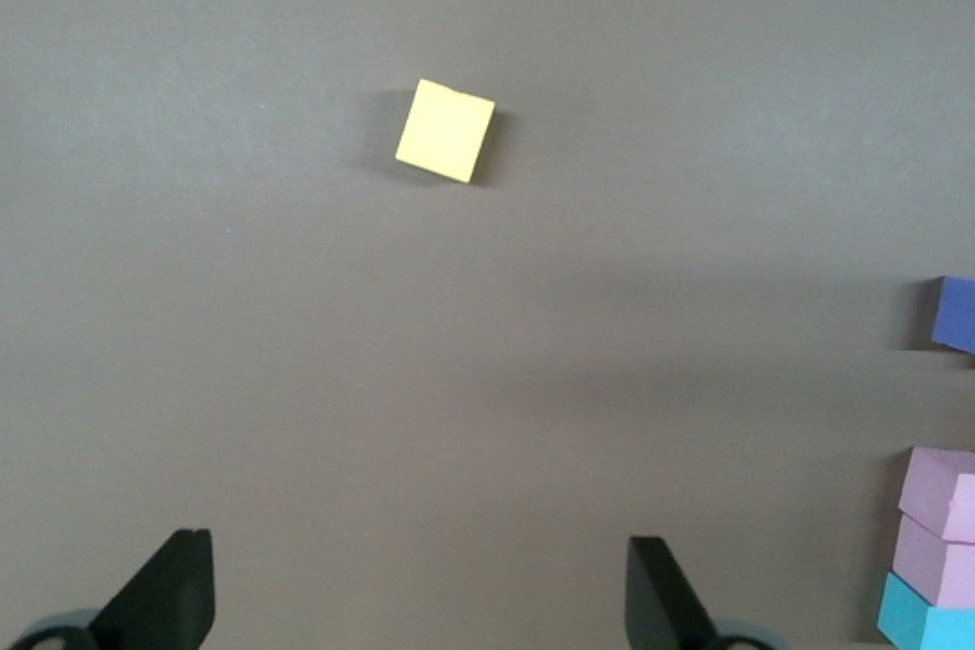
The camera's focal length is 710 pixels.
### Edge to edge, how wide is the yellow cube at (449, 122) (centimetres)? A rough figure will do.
6 centimetres

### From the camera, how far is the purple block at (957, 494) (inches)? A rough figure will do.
23 inches

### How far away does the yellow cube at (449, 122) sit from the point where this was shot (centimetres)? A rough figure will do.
53 centimetres

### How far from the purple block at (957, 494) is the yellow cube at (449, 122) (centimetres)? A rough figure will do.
53 centimetres

